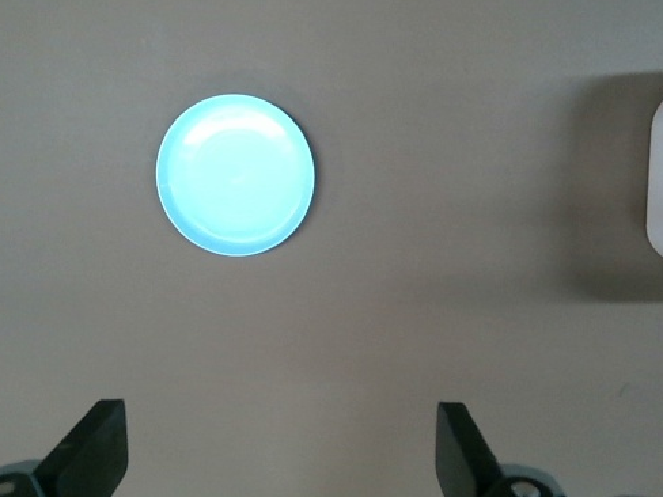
- Work out how far point 40,442 is from point 374,480. Give it in cm. Roughly is fine. Don't use digits.
- forty-four centimetres
- Is point 402,300 more remote from the camera than point 105,421? True or false?
- true
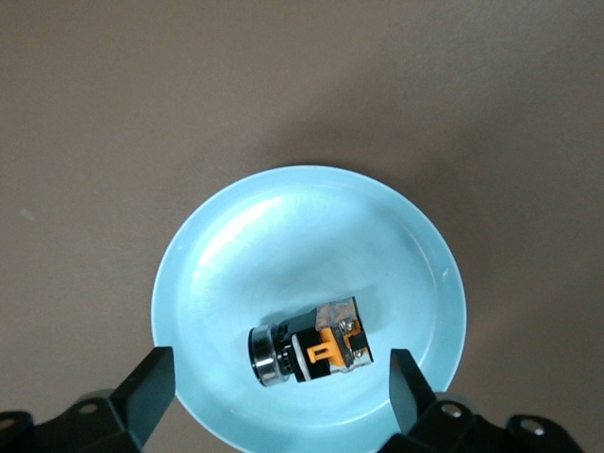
- Work out how far point 511,191 is from point 86,190. Give it in cm. Roughly is fine. Don't use digits.
- twenty-six centimetres
